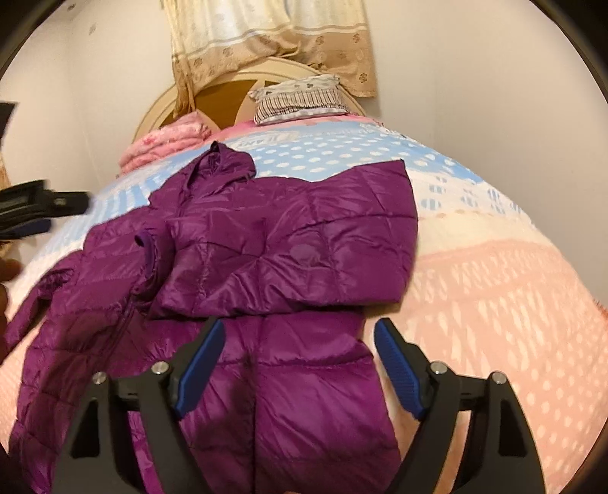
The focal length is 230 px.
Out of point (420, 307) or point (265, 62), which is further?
point (265, 62)

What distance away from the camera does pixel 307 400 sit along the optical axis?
0.118 metres

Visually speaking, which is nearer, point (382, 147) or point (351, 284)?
point (351, 284)

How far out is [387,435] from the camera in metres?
0.098

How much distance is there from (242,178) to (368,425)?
408mm

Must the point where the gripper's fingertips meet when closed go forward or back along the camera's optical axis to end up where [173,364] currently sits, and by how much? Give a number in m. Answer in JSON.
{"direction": "back", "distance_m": 0.056}

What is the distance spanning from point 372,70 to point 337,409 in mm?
1866

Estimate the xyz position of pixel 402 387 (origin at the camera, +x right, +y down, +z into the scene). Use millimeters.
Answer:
(41, 49, 75)

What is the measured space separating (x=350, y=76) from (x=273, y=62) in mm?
550

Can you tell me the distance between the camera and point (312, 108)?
117.8 centimetres

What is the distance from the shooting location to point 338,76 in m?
1.232

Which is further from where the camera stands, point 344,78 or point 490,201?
point 344,78

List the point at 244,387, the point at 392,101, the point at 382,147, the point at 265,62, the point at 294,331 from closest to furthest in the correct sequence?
the point at 244,387
the point at 294,331
the point at 382,147
the point at 265,62
the point at 392,101

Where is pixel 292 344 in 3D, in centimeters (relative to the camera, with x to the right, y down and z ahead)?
(-0.4, 5.7, 15.1)

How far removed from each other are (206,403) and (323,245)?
0.152 m

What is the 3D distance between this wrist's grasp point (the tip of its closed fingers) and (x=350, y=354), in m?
0.042

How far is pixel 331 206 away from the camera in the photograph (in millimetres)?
220

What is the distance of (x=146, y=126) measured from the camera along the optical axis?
1.335m

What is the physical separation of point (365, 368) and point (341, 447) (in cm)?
5.4

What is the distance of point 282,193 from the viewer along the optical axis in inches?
13.32

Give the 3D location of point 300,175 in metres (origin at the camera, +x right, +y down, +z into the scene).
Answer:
(0.004, -0.166, 0.438)

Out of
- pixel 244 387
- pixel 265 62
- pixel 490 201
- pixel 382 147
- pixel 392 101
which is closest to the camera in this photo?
pixel 244 387

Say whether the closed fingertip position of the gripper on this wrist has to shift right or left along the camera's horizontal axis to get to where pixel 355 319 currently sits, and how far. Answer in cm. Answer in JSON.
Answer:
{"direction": "right", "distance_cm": 4.1}

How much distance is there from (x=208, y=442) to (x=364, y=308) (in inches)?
6.03

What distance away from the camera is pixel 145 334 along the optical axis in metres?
0.170

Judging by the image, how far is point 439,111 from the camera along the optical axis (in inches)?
49.66

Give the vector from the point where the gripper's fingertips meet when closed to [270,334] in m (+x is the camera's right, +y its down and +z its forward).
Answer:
(-0.020, 0.016, 0.031)
